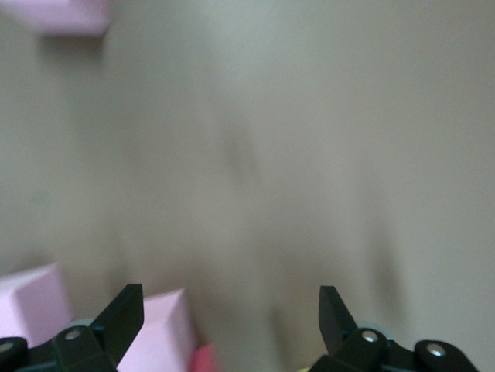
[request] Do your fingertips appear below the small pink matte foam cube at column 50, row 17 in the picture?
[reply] yes
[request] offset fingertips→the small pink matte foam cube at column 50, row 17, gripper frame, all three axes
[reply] left 15.4 centimeters, up 19.6 centimeters, forward 9.9 centimeters
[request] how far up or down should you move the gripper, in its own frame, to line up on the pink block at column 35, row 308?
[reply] down 5.5 centimeters
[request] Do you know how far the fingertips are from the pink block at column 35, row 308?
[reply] 21.9 centimeters
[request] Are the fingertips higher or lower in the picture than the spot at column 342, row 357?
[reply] higher
